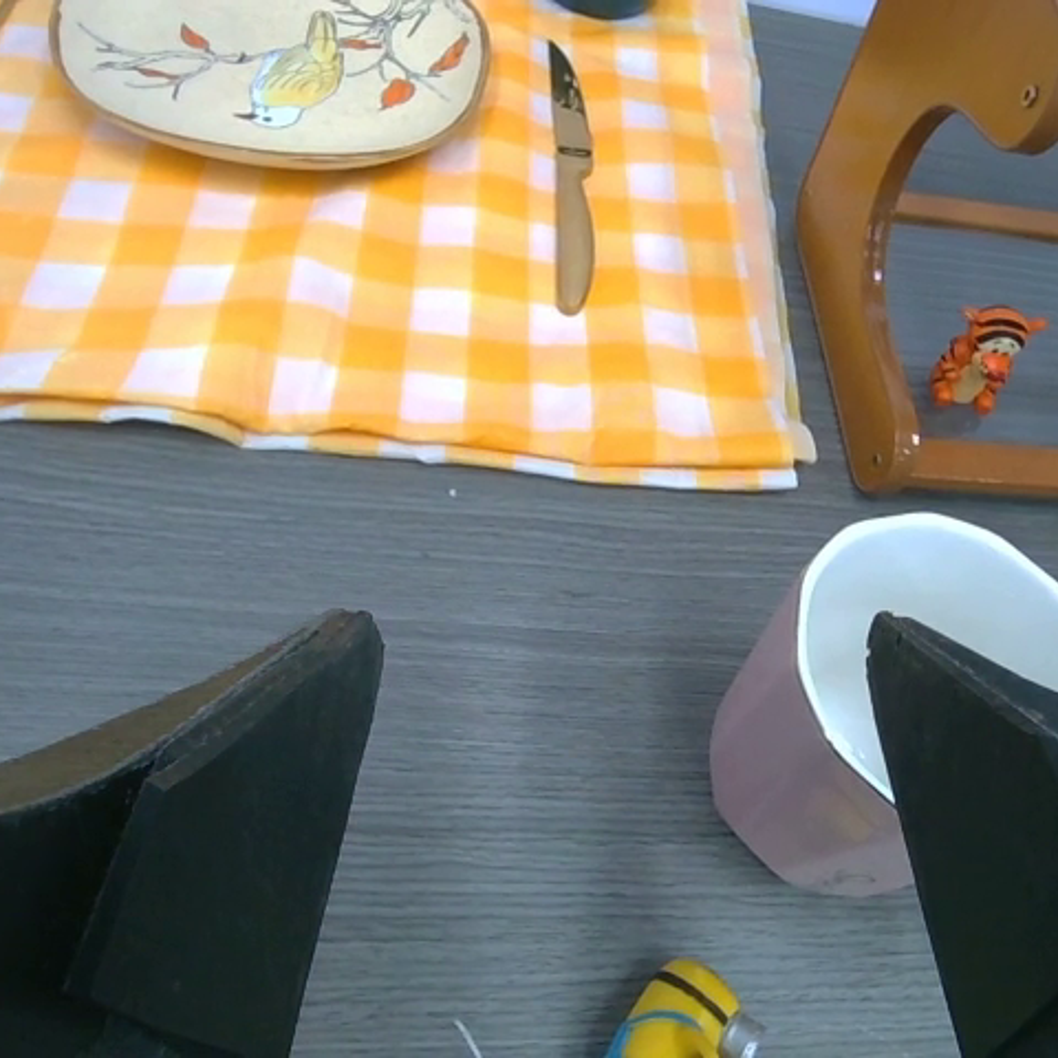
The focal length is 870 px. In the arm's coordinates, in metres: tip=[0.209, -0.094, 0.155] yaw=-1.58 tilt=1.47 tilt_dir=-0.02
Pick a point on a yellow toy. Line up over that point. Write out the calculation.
Yellow toy: pixel (686, 1015)
Going straight down, the gripper lands at: (535, 847)
Error right in the image ≈ 0.040 m
Error up in the image ≈ -0.048 m
Image right, in the arm's axes = (cos(yaw), sin(yaw)) = (cos(-1.58), sin(-1.58)) = (-0.009, -1.000)
Image up, in the arm's axes = (-sin(yaw), cos(yaw)) = (1.000, -0.009)
Move = error right × image right + error up × image up = 0.040 × (-0.009, -1.000) + (-0.048) × (1.000, -0.009) = (-0.048, -0.040) m
Goal = tip + move = (0.209, -0.094) + (-0.048, -0.040) = (0.161, -0.134) m
Distance to move = √((-0.048)² + (-0.040)²) = 0.062 m
Lined up to begin with (within 0.02 m)? 0.062 ≥ 0.02, so no
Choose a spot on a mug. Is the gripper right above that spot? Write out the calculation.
Mug: pixel (799, 770)
Going straight down, the gripper lands at: (535, 847)
Error right in the image ≈ 0.052 m
Error up in the image ≈ -0.003 m
Image right, in the arm's axes = (cos(yaw), sin(yaw)) = (cos(-1.58), sin(-1.58)) = (-0.009, -1.000)
Image up, in the arm's axes = (-sin(yaw), cos(yaw)) = (1.000, -0.009)
Move = error right × image right + error up × image up = 0.052 × (-0.009, -1.000) + (-0.003) × (1.000, -0.009) = (-0.003, -0.052) m
Goal = tip + move = (0.209, -0.094) + (-0.003, -0.052) = (0.206, -0.146) m
Distance to move = √((-0.003)² + (-0.052)²) = 0.052 m
Lined up (within 0.02 m)? 0.052 ≥ 0.02, so no
